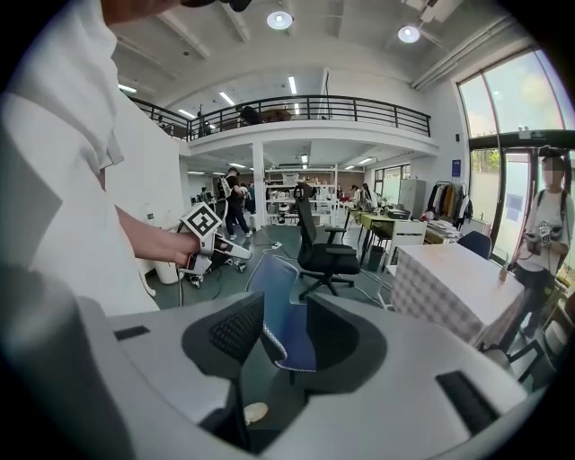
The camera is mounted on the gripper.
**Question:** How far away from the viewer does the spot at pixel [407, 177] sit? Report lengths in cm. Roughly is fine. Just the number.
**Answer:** 408

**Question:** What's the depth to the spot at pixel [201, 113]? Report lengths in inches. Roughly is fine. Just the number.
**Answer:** 139

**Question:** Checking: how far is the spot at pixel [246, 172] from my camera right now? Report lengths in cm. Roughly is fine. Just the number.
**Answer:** 586

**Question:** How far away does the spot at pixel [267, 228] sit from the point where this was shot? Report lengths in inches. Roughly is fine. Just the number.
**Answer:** 148

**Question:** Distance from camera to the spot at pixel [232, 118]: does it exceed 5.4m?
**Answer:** No

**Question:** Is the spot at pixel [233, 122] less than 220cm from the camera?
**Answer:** No

